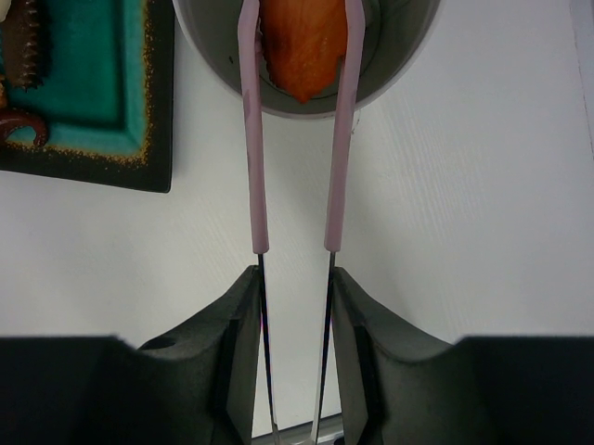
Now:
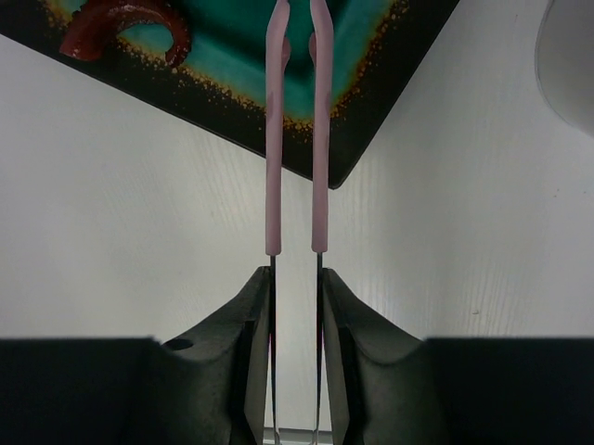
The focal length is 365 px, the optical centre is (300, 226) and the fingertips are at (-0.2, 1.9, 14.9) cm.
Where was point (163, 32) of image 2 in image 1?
[30, 129]
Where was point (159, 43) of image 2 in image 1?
[31, 136]
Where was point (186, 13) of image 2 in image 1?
[41, 114]
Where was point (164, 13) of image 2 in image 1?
[26, 118]
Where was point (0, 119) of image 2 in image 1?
out of view
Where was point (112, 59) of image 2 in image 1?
[6, 155]
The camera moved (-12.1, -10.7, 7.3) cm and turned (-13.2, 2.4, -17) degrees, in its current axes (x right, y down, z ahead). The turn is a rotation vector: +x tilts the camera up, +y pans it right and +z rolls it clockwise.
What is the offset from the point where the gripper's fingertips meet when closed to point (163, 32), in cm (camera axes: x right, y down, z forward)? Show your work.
Same point in image 1: (30, 129)
Lens distortion: small
With the camera's turn undone = (30, 129) rotated by (13.2, -2.4, 17) degrees = (30, -67)
Parallax in x = 30 - 163 = -133 px
Pixels from centre = 30 - 300 = -270 px
Depth = (focal length * move right - pixels from centre * move ahead) / parallax = (365 * (-12.1) - (-270) * 7.3) / (-133) = (-4416.5 - (-1971)) / (-133) = -2445.5 / (-133) = 18.4 cm
Right of the camera ≈ -7.0 cm
Down from the camera ≈ -9.9 cm
From the fingertips = (right, down, depth) - fingertips = (-7.0, -9.9, 18.4) - (-0.2, 1.9, 14.9) = (-6.8, -11.8, 3.5) cm
Between the fingers? no
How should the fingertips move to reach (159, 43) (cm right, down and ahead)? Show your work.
Same point in image 1: (31, 136)
Lens distortion: small
With the camera's turn undone = (31, 136) rotated by (13.2, -2.4, 17) degrees = (30, -57)
Parallax in x = 30 - 159 = -129 px
Pixels from centre = 30 - 300 = -270 px
Depth = (focal length * move right - pixels from centre * move ahead) / parallax = (365 * (-12.1) - (-270) * 7.3) / (-129) = (-4416.5 - (-1971)) / (-129) = -2445.5 / (-129) = 19.0 cm
Right of the camera ≈ -7.5 cm
Down from the camera ≈ -9.7 cm
From the fingertips = (right, down, depth) - fingertips = (-7.5, -9.7, 19.0) - (-0.2, 1.9, 14.9) = (-7.3, -11.6, 4.1) cm
Between the fingers? no
